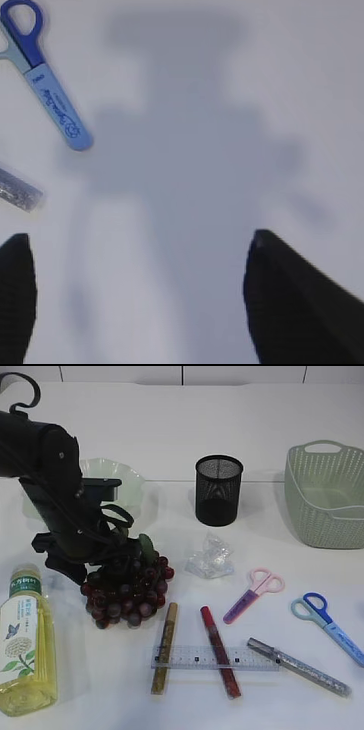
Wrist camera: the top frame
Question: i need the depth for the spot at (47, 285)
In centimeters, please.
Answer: 30.7 cm

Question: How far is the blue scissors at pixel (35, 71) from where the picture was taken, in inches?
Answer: 12.1 in

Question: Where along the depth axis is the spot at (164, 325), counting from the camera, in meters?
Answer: 0.307 m

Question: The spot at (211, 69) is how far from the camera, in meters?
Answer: 0.318 m

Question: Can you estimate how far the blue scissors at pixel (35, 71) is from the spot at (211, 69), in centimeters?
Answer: 12.6 cm

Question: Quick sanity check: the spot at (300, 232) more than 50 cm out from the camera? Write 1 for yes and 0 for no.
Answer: 0

